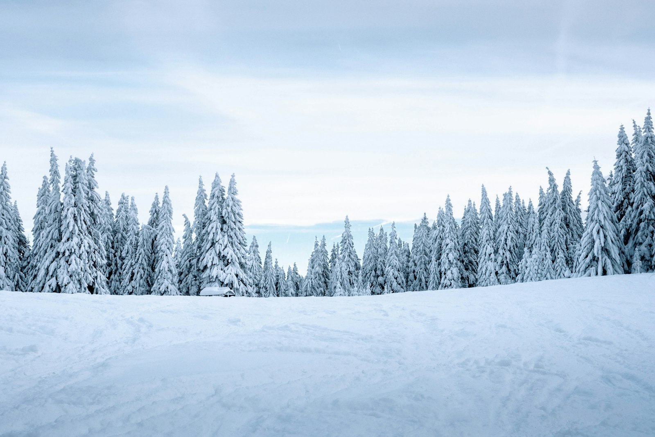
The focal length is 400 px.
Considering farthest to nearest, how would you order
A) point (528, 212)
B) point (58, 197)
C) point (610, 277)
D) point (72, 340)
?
point (528, 212)
point (58, 197)
point (610, 277)
point (72, 340)

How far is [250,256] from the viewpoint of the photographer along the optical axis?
59.5 meters

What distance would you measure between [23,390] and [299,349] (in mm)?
5492

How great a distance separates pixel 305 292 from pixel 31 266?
3950cm

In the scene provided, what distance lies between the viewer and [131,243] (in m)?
45.7

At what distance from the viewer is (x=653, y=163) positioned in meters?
31.3

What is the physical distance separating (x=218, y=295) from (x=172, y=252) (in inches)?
413

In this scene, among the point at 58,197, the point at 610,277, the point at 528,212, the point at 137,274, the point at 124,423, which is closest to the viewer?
the point at 124,423

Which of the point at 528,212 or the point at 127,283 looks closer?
the point at 127,283

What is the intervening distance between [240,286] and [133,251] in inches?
612

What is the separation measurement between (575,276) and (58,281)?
4261 centimetres

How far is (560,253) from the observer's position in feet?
148

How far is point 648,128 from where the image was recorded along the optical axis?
3161cm

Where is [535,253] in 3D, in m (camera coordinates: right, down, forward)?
(24.52, 4.15, 47.25)

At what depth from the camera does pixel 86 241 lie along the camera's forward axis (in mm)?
34594

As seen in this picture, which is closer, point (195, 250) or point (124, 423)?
point (124, 423)

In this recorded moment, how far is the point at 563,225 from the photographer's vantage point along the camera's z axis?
154ft

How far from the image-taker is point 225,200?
40.5 m

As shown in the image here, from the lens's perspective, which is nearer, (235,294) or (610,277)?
(610,277)

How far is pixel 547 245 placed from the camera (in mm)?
46406

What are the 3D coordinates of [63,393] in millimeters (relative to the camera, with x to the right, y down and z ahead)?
(-4522, 2998, 6852)

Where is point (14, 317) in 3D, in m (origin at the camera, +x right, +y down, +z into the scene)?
(-9.71, 3.06, 12.42)

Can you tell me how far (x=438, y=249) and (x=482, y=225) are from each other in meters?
6.78
